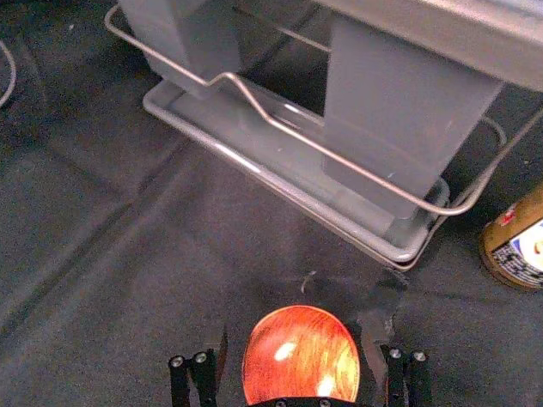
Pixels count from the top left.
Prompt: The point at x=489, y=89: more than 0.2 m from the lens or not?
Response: no

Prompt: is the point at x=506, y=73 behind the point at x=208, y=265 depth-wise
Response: no

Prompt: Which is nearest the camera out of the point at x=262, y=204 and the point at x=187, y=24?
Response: the point at x=187, y=24

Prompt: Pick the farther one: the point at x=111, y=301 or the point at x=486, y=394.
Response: the point at x=111, y=301

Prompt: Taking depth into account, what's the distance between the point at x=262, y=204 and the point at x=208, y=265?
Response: 0.057 m

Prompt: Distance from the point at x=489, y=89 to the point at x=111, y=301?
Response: 0.234 m

